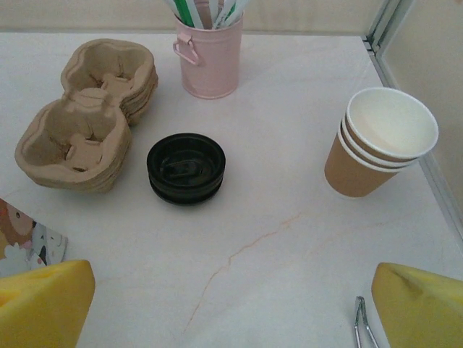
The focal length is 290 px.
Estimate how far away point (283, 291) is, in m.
0.302
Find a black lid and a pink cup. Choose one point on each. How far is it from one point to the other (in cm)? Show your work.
Black lid: pixel (185, 162), depth ≈ 35.1 cm
Pink cup: pixel (207, 52), depth ≈ 37.5 cm
Difference in the image plane ≈ 14.9 cm
Depth difference = 37.5 − 35.1 = 2.4 cm
Straight-line distance = √(difference in the image plane² + depth difference²) = √(14.9² + 2.4²) = 15.1 cm
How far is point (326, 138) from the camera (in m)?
0.413
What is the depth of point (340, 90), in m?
0.469
